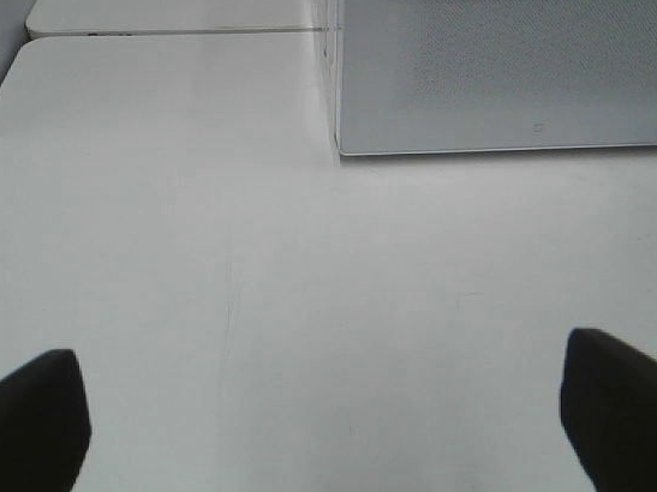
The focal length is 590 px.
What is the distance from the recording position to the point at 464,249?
46.1 centimetres

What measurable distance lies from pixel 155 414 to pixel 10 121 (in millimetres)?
357

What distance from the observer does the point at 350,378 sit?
15.39 inches

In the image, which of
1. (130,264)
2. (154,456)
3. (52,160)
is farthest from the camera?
(52,160)

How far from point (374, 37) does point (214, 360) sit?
0.253 metres

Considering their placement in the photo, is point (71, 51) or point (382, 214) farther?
point (71, 51)

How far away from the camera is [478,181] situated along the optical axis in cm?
51.1

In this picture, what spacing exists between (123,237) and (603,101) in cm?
40.4

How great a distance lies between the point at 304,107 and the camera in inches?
22.95

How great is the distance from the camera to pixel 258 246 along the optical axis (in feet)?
1.529

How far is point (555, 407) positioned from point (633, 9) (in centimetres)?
28.7

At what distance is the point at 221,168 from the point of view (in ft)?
1.725

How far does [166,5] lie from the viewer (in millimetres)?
718

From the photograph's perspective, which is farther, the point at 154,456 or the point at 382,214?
the point at 382,214

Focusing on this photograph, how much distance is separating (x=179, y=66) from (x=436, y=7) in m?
0.320

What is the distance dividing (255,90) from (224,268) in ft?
0.757

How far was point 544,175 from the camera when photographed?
0.514 meters

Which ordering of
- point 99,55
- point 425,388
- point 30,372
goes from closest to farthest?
point 30,372 < point 425,388 < point 99,55

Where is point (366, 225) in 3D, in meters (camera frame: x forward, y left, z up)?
(0.480, -0.031, 0.017)

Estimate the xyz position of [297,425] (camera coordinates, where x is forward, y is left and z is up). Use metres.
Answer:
(0.370, 0.019, -0.111)

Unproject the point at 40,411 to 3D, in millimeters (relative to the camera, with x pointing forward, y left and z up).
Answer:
(103, 50, -28)

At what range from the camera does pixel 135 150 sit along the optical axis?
1.780 feet

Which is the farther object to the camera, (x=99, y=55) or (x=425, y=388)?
(x=99, y=55)
